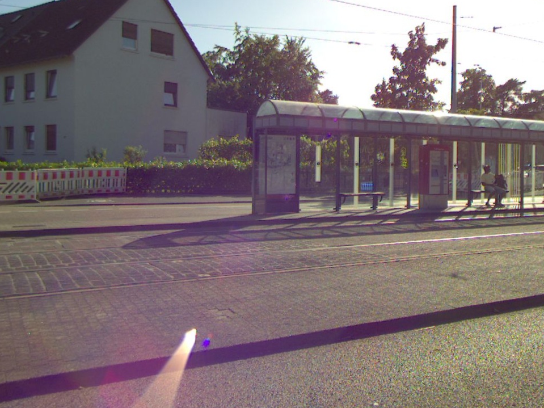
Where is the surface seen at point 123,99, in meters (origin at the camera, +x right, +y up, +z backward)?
(-8.05, 5.53, -30.72)

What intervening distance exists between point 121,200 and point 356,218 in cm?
922

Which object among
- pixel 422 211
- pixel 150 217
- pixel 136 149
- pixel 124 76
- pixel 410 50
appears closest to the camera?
pixel 150 217

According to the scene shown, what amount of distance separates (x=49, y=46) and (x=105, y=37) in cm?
286

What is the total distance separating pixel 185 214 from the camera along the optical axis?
13.7 m

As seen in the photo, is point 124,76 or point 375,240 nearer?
point 375,240

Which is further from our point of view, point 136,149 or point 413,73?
point 413,73

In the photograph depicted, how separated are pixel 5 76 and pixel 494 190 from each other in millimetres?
27145

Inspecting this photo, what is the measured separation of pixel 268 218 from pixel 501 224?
5637 mm

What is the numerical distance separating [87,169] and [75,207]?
628 centimetres

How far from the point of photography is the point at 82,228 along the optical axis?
11.7 m

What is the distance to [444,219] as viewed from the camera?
14115 millimetres

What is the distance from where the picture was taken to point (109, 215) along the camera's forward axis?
13.5 m

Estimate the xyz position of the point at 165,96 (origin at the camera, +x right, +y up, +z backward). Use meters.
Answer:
(-6.33, 6.23, -33.63)

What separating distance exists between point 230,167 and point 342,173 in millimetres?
6066

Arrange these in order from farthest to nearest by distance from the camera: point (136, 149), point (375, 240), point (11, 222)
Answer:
1. point (136, 149)
2. point (11, 222)
3. point (375, 240)

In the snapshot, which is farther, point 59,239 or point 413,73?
point 413,73

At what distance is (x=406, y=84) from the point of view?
3748 centimetres

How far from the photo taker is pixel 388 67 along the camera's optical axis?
3636 centimetres

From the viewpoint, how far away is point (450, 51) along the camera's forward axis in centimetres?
3153

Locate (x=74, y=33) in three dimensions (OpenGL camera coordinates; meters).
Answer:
(-10.05, 8.36, -28.59)

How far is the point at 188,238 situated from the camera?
10592 mm

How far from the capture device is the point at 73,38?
28.0 metres
